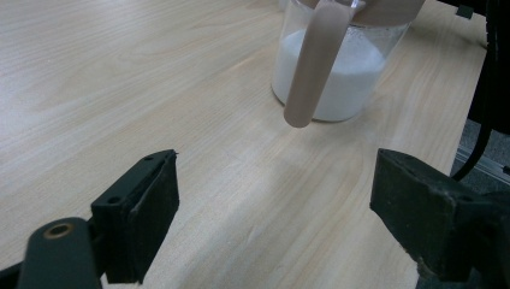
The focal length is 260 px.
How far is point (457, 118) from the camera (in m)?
0.222
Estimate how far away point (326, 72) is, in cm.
13.5
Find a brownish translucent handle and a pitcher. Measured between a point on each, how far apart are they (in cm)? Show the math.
Brownish translucent handle: at (332, 16), depth ≈ 11.9 cm
Pitcher: at (341, 36), depth ≈ 12.2 cm
Difference in the image plane ≈ 0.9 cm
Depth difference = 12.2 − 11.9 = 0.3 cm
Straight-line distance = √(difference in the image plane² + depth difference²) = √(0.9² + 0.3²) = 0.9 cm
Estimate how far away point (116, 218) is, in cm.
6.1
